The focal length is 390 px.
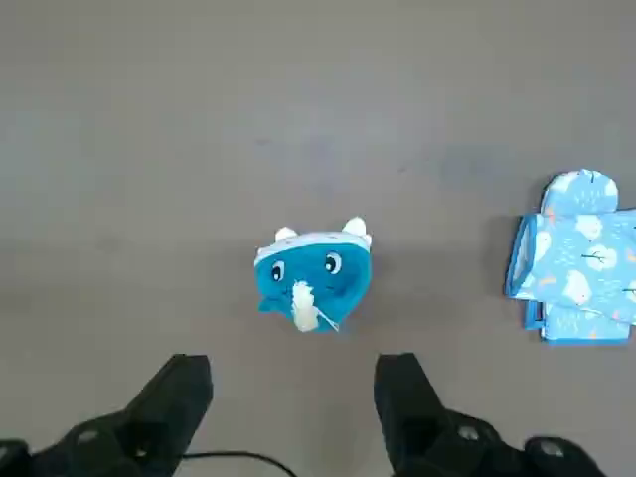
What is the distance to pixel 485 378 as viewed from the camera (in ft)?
2.019

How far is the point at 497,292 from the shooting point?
0.594 meters

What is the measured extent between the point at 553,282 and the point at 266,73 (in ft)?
1.711

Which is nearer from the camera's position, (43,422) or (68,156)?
(68,156)

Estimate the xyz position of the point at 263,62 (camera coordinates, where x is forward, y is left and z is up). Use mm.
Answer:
(552, 82, 261)

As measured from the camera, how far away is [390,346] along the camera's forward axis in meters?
0.611

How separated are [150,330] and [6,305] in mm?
238

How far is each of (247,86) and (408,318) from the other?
42.6 cm

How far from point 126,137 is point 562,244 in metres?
0.665

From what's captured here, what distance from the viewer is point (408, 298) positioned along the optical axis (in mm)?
599

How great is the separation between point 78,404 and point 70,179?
1.232 feet

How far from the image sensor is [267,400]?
631mm

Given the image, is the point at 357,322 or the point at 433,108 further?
the point at 357,322

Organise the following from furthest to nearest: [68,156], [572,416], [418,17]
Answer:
[572,416] > [68,156] > [418,17]

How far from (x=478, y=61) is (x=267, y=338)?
0.520 metres

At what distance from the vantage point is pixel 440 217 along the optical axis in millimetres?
578

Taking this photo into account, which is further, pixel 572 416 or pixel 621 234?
pixel 572 416

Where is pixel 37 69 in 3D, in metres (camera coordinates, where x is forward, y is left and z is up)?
(0.561, 0.417, 0.256)

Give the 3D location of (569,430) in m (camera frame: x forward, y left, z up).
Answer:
(0.625, -0.408, -0.309)

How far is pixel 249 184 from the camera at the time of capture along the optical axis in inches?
22.77

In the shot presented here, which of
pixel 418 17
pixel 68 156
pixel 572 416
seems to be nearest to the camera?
pixel 418 17

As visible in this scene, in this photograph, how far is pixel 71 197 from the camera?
588 millimetres

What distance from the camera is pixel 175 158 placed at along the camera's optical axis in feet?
1.888
